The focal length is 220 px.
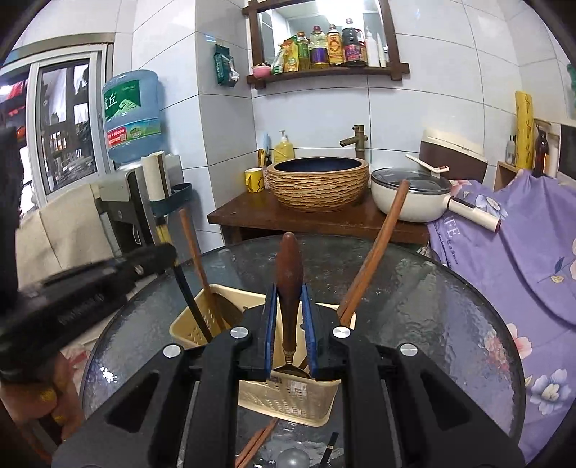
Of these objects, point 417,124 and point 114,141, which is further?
point 417,124

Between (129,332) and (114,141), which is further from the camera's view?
(114,141)

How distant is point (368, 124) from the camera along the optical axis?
0.881 meters

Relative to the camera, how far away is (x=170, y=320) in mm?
357

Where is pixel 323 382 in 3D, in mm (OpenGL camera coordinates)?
(22, -92, -112)

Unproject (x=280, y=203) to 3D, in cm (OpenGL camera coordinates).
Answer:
(-2.8, 10.5, -81.4)

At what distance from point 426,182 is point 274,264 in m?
0.512

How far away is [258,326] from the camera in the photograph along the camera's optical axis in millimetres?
84

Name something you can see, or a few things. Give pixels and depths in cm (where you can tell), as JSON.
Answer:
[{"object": "black chopstick", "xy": [329, 446]}, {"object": "grey rounded utensil", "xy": [293, 459]}, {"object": "purple cloth", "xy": [522, 252]}, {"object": "round glass table", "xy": [432, 306]}, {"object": "basket", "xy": [194, 331], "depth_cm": 17.9}, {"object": "wooden-handled spoon", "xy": [288, 266], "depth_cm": 11.5}]

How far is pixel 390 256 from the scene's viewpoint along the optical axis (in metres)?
0.486

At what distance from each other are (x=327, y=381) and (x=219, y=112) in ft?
3.201

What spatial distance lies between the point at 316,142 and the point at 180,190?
66.5 centimetres

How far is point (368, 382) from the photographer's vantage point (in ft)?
0.166

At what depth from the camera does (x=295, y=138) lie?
3.407ft

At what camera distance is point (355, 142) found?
850mm

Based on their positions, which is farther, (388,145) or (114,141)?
(388,145)

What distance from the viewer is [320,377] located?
0.213ft

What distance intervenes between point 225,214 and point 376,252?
2.466 feet
